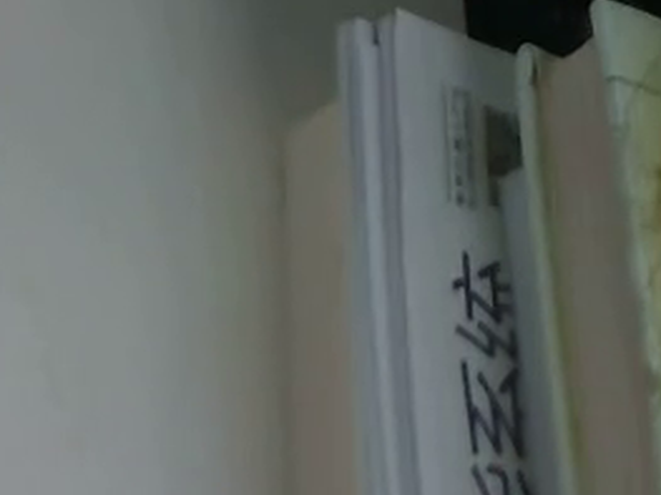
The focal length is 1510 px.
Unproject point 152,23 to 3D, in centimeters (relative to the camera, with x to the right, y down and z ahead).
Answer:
(-3.9, -4.8, 32.8)

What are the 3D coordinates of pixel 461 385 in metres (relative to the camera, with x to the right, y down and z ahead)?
(0.025, 0.026, 0.288)

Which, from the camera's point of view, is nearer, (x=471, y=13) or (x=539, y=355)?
(x=539, y=355)

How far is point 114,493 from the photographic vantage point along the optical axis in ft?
0.927

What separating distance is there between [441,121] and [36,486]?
10.8cm

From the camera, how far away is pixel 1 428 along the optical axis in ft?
0.889

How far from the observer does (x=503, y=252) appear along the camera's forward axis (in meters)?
0.305

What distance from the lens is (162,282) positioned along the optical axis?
1.002 ft

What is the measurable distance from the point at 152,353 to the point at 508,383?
0.070 m

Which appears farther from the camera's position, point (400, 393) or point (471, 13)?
point (471, 13)

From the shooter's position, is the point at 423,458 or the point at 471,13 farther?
the point at 471,13

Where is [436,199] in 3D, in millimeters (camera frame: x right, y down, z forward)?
(21, -9, 300)

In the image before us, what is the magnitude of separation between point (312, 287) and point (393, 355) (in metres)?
0.037

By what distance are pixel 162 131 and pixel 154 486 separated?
77 millimetres

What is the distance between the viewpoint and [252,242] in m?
0.325

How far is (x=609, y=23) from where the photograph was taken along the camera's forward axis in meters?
0.292

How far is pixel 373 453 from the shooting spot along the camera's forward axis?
10.93 inches

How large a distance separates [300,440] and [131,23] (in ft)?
0.315

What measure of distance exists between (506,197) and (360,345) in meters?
0.046

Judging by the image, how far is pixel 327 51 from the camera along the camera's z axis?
362 mm

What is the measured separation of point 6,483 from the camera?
268mm
